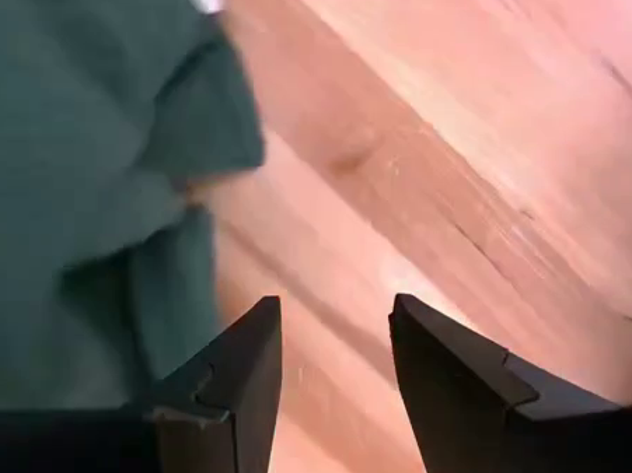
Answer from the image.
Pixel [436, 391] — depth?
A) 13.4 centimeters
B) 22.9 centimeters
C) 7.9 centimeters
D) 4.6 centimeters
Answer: C) 7.9 centimeters
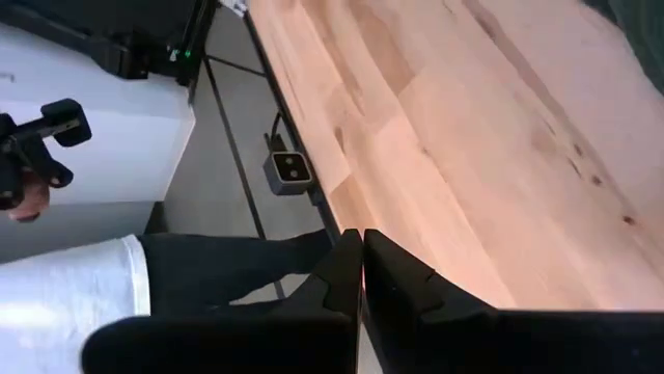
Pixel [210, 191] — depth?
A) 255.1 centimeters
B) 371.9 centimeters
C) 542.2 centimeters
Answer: A) 255.1 centimeters
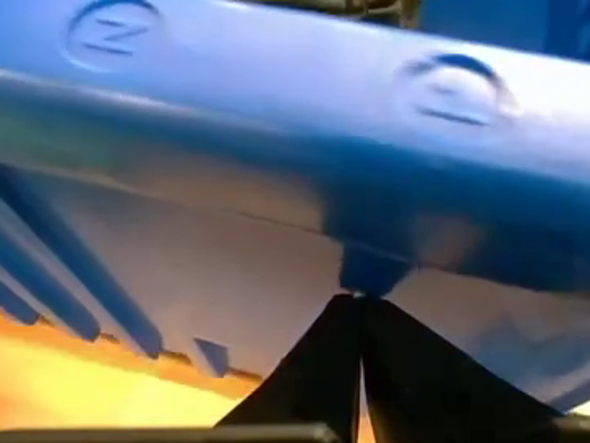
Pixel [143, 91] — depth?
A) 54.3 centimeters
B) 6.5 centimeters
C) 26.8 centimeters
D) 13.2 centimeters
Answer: B) 6.5 centimeters
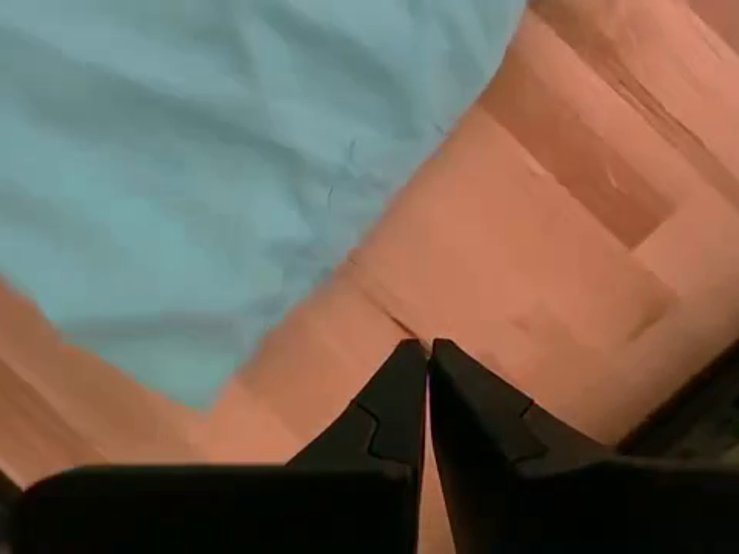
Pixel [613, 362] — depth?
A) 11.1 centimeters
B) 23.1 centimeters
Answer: B) 23.1 centimeters
